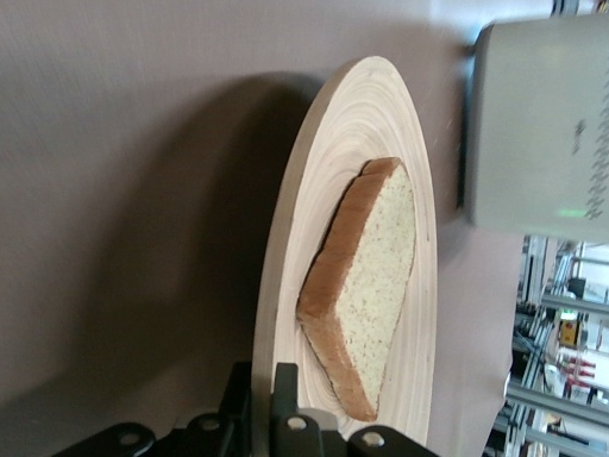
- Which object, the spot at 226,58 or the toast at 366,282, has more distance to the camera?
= toast at 366,282
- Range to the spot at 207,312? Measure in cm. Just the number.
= 21
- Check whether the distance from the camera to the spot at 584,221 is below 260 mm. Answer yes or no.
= No.
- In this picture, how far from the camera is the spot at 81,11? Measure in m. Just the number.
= 0.15
